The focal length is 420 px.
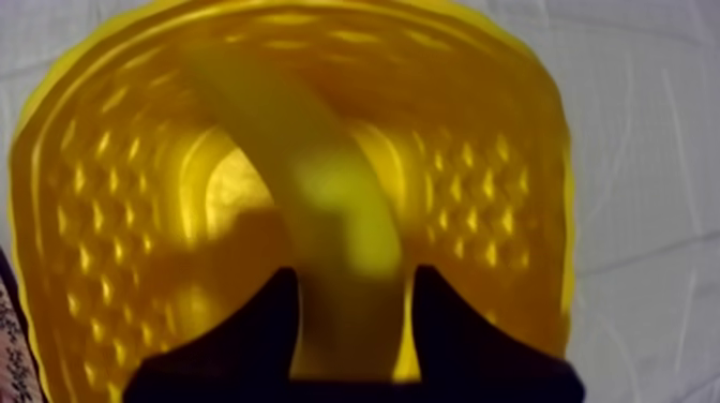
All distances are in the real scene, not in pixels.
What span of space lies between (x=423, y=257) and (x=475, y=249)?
1.74 inches

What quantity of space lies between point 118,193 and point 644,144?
0.335 metres

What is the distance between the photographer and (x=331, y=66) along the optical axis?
0.563ft

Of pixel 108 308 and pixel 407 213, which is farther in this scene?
pixel 407 213

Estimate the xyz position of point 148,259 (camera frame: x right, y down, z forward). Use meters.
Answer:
(-0.106, 0.027, 0.175)

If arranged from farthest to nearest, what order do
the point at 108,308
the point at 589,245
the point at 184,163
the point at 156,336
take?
the point at 589,245 → the point at 184,163 → the point at 156,336 → the point at 108,308

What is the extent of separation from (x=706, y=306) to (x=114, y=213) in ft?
1.491

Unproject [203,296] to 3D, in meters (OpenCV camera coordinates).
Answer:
(-0.089, 0.049, 0.203)

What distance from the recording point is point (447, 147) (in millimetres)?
189

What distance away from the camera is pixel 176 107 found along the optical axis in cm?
16.7

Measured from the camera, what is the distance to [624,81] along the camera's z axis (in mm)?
259

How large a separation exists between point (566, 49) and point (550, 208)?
0.170m

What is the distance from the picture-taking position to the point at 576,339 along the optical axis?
255 mm

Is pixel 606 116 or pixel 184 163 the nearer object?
pixel 184 163

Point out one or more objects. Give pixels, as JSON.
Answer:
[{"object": "yellow toy banana", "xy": [321, 182]}]

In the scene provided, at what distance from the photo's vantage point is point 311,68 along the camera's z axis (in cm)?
17.2

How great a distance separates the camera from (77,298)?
122 millimetres

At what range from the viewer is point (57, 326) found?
0.108 m
